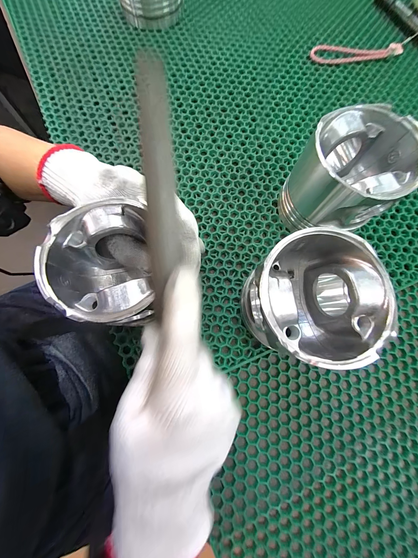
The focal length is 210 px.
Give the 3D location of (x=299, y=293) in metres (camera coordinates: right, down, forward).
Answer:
(0.087, 0.014, 0.199)

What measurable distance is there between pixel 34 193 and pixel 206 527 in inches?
11.77

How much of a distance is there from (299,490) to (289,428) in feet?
0.17

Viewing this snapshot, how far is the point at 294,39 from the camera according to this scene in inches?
18.86

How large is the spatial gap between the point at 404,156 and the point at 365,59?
242mm

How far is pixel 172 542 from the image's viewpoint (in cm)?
11.5

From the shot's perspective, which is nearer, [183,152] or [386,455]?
[386,455]

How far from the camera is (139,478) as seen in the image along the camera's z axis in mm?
111

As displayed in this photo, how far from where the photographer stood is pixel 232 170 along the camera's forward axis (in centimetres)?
26.1

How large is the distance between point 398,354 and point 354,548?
0.18m

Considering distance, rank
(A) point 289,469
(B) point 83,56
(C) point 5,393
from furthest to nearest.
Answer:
1. (B) point 83,56
2. (A) point 289,469
3. (C) point 5,393

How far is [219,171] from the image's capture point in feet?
0.85

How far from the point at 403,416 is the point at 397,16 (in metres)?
0.55

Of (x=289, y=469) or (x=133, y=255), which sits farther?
(x=289, y=469)

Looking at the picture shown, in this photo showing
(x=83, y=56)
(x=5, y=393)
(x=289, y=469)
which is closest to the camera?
(x=5, y=393)

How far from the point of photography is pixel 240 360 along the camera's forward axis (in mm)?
214

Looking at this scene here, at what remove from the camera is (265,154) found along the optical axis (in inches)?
10.51

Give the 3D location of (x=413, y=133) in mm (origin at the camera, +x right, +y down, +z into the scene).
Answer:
(173, -123, 175)

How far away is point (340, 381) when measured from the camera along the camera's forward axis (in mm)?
211

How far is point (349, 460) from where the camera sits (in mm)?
194

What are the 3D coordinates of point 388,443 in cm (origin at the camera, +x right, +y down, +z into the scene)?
(17.2, 15.8, 19.9)

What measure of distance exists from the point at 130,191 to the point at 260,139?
8.09 inches
